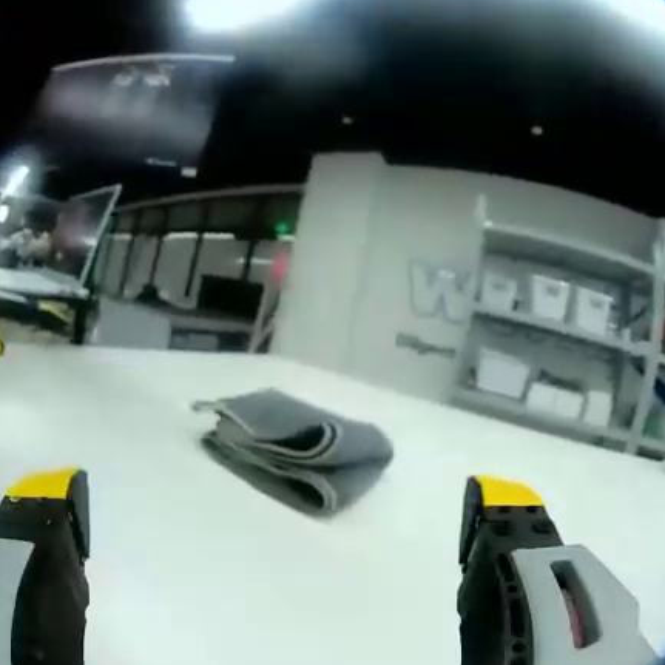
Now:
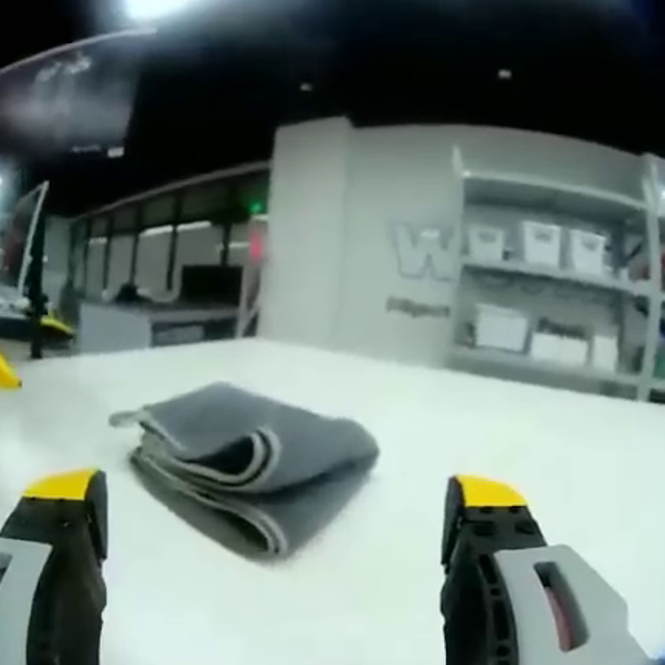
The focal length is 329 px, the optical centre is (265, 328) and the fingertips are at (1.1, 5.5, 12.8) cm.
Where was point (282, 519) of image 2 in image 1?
[334, 486]
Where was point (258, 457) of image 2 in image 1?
[326, 440]
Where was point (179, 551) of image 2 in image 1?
[246, 510]
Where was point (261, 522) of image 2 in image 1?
[321, 486]
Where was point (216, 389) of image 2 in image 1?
[272, 392]
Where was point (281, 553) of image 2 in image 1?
[330, 510]
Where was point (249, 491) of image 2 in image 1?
[313, 463]
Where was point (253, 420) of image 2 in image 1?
[314, 416]
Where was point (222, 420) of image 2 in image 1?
[288, 414]
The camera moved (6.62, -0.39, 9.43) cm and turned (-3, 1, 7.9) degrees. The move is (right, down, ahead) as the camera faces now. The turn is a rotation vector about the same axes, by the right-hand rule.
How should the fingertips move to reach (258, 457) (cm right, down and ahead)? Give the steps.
Match in image 1: (326, 440)
Lens distortion: too large to triangulate
Depth: about 19.2 cm
Right of the camera: about -0.4 cm
Down from the camera: about 8.0 cm
From the fingertips = (right, down, depth) - fingertips = (-0.4, 8.0, 19.2) - (1.1, 5.5, 12.8) = (-1.5, 2.5, 6.4) cm
If I closed now, would that point be between the fingertips? no
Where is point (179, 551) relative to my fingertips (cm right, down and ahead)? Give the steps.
Match in image 1: (246, 510)
Lens distortion: too large to triangulate
Depth: about 18.2 cm
Right of the camera: about -5.9 cm
Down from the camera: about 15.3 cm
From the fingertips = (right, down, depth) - fingertips = (-5.9, 15.3, 18.2) - (1.1, 5.5, 12.8) = (-7.0, 9.8, 5.4) cm
If I closed now, would that point be between the fingertips? no
